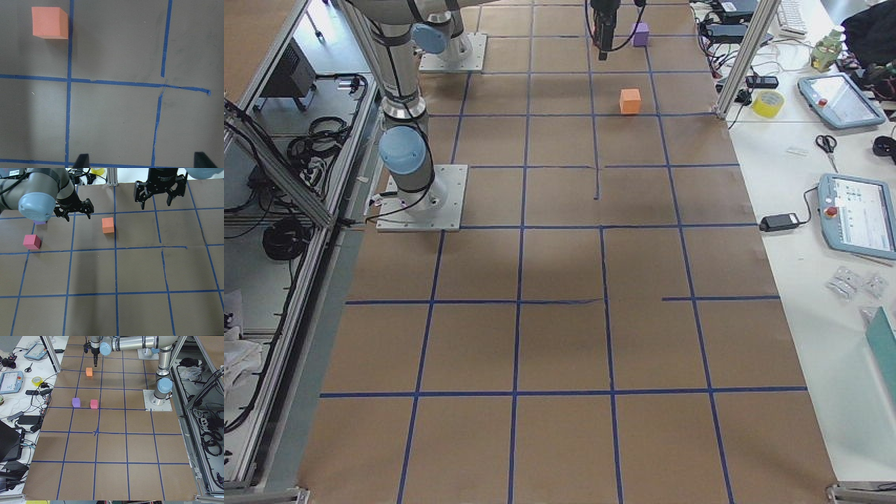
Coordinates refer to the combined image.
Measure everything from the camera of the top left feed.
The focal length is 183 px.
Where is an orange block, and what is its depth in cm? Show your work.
Position in the image: (49, 22)
Opposite edges: (32, 23), (68, 23)
Apparent span = 68 − 32 = 36 px
Actual span ≈ 8.1 cm
Distance from the camera = focal length × actual span ÷ apparent span = 183 × 8.1 ÷ 36 = 41.2 cm
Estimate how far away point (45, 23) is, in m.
0.402
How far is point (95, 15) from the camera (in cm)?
45.7
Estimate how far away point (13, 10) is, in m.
0.451
